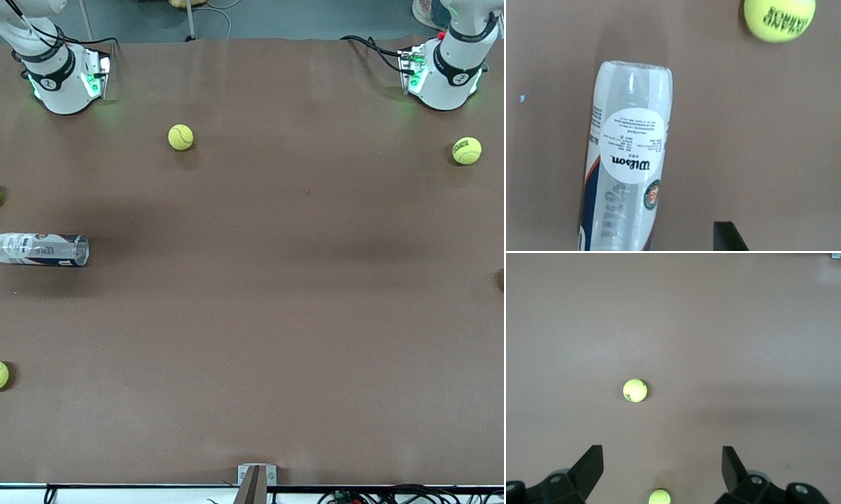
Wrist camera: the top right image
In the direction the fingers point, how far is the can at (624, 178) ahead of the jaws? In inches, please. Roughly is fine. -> Around 7 in forward.
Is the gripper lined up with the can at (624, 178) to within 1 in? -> Nope
